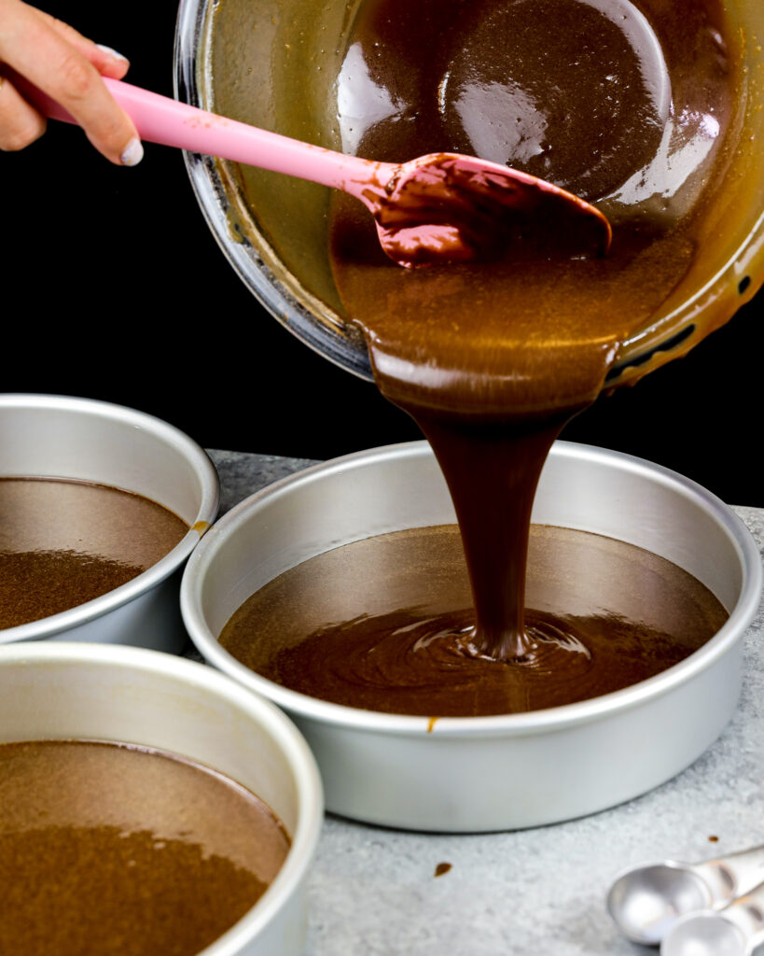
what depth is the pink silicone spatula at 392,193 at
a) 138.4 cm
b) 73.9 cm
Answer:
b
